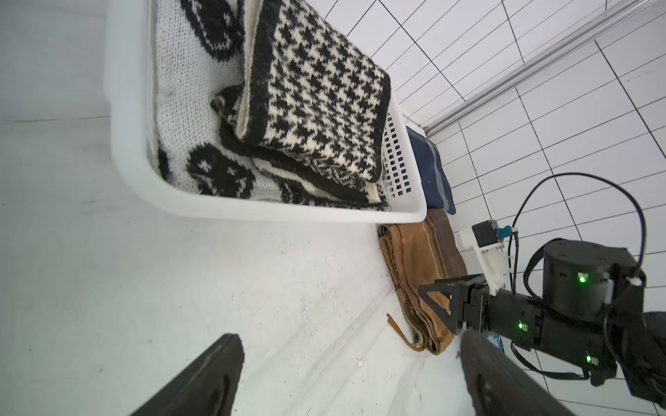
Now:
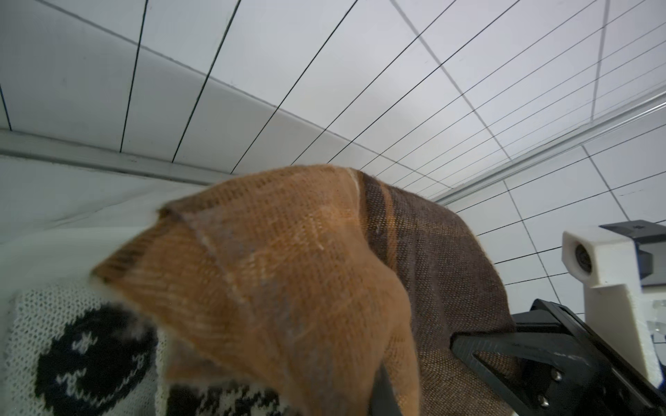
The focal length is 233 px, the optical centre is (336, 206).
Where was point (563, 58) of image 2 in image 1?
out of view
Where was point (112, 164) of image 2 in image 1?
out of view
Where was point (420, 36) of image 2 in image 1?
out of view
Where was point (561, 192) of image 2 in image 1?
[570, 89]
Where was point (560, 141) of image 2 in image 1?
[573, 36]
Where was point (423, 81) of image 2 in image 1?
out of view
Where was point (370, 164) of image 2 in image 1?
[393, 44]
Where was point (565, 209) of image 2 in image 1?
[573, 104]
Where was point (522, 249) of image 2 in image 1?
[529, 148]
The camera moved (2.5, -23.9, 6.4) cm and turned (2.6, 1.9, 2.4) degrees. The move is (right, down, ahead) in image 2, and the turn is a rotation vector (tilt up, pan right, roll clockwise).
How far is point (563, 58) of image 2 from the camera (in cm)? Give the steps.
Match in image 1: out of view, so can't triangulate
Depth ≈ 32.4 cm
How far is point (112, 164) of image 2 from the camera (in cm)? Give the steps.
Match in image 1: out of view, so can't triangulate
Depth ≈ 26.6 cm
